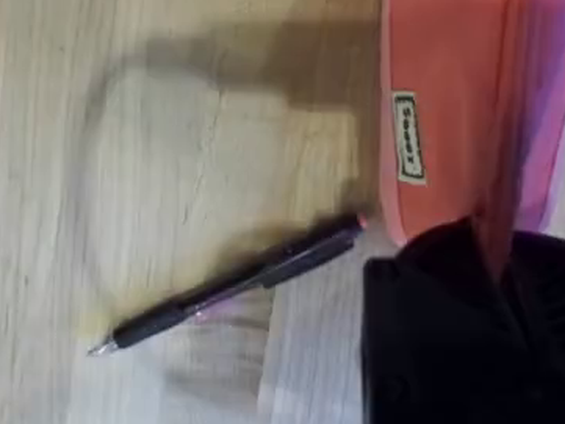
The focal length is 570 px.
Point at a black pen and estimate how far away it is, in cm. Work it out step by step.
Position in the image: (232, 283)
Opposite edges: (105, 353), (364, 221)
Apparent span = sqrt((364 - 105)^2 + (353 - 221)^2) = 291 px
Actual span: about 14.2 cm
Distance = focal length * actual span / apparent span = 570 * 14.2 / 291 = 27.8 cm
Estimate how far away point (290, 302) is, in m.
0.28
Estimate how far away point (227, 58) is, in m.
0.26
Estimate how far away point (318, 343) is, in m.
0.28
